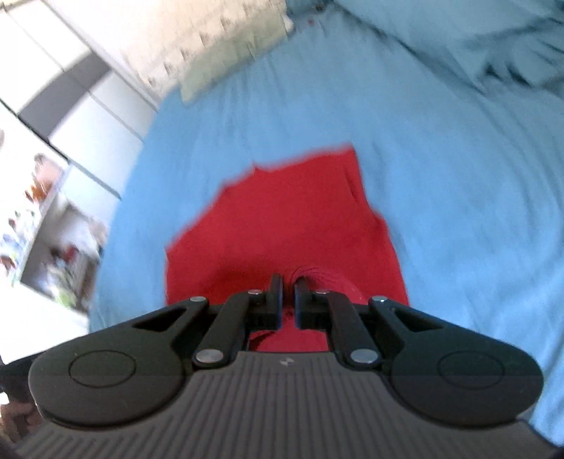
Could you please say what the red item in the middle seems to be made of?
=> Fabric
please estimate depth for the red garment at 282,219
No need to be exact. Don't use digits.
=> Forty-three centimetres
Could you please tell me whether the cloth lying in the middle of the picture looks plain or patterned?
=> Plain, solid red
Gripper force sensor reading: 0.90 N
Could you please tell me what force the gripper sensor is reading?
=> The gripper force sensor is reading 0.90 N.
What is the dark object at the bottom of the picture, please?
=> A robot gripper
